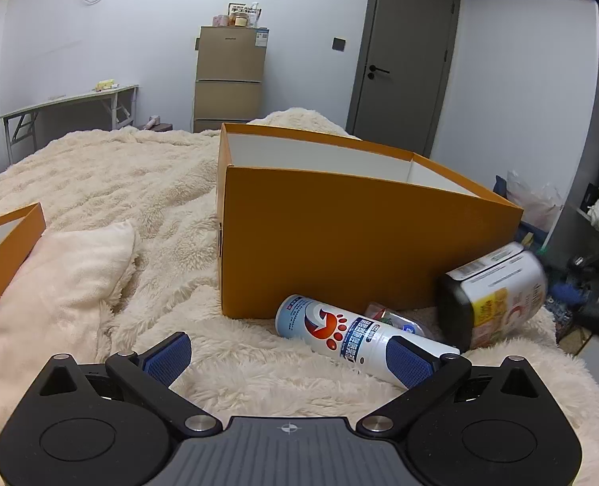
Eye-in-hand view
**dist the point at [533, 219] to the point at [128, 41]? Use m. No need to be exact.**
~2.63 m.

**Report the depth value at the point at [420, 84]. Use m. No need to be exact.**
~1.99 m.

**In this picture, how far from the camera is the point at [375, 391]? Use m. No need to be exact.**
~0.15 m.

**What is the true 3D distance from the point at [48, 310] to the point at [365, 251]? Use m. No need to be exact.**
~0.31 m.

